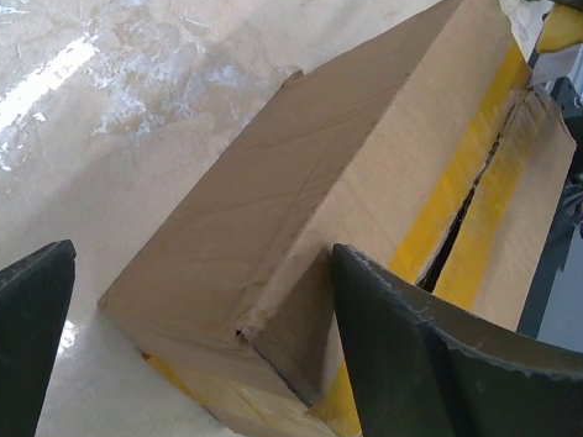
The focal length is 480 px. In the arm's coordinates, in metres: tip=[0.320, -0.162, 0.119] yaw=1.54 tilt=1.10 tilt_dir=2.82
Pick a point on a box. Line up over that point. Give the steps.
Box: at (364, 156)
Going straight down, the gripper lands at: (96, 257)
Gap right in the image: about 0.053 m
Gap up in the image: about 0.034 m
Image right, in the arm's axes = (cos(yaw), sin(yaw)) = (cos(1.54), sin(1.54)) = (0.031, 1.000)
Image up, in the arm's axes = (-sin(yaw), cos(yaw)) = (-1.000, 0.031)
Move = gap right * image right + gap up * image up = 0.053 * (0.031, 1.000) + 0.034 * (-1.000, 0.031) = (-0.032, 0.054) m
New position = tip + move = (0.320, -0.162) + (-0.032, 0.054) = (0.288, -0.108) m
Length of the move = sqrt((-0.032)^2 + 0.054^2) = 0.063 m
Already lined up (within 0.02 m)? 0.063 >= 0.02, so no
